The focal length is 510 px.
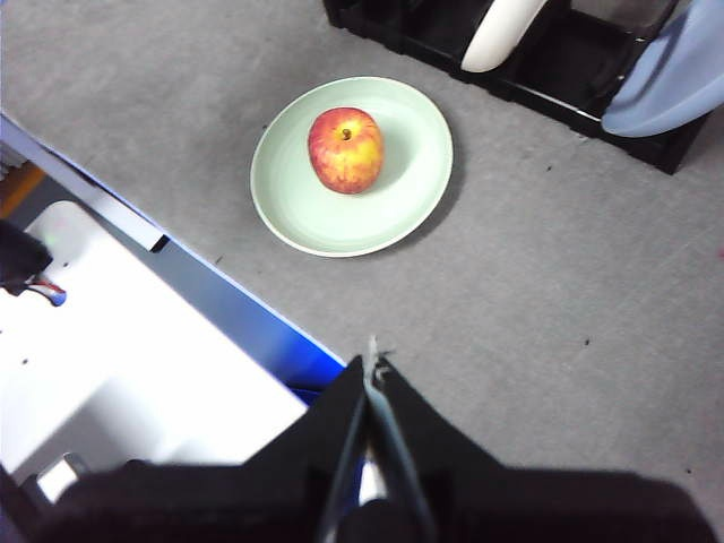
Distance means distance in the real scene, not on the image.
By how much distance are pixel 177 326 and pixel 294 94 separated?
0.279 metres

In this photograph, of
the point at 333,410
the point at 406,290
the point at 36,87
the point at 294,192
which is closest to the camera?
the point at 333,410

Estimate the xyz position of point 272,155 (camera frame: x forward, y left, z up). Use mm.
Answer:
(520, 101, 117)

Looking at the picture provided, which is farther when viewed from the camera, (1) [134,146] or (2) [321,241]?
(1) [134,146]

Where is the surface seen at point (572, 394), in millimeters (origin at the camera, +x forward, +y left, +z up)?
(405, -160, -99)

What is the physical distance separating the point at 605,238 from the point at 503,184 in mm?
101

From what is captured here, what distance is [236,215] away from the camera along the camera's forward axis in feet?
1.716

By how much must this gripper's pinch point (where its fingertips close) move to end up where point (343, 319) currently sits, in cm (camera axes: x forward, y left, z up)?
(33.0, 2.5, -2.0)

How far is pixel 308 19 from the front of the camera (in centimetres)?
60.0

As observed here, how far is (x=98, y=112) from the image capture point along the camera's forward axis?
1.998 ft

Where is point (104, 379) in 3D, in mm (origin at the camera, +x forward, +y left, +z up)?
(478, 248, -102)

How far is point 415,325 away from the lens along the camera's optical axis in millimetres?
449

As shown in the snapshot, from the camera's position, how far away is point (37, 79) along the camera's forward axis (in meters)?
0.651

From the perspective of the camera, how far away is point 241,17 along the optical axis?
2.042 ft

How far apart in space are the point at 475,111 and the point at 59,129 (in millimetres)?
487

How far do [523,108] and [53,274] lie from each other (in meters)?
0.506

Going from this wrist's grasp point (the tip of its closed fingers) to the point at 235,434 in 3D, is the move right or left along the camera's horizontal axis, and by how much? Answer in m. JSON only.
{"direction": "left", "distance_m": 0.116}

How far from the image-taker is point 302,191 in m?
0.510

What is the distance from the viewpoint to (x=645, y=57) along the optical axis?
471mm

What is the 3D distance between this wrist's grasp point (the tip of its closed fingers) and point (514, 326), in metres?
0.323

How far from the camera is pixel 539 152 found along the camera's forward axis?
48.4cm

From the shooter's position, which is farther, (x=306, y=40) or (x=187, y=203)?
(x=306, y=40)

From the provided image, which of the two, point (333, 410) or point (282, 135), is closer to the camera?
point (333, 410)

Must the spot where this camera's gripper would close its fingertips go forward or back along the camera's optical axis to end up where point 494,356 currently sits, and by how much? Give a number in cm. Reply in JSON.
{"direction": "forward", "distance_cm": 29.3}

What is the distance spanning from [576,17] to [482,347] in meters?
0.345

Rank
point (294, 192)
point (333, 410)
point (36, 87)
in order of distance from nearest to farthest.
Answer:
1. point (333, 410)
2. point (294, 192)
3. point (36, 87)
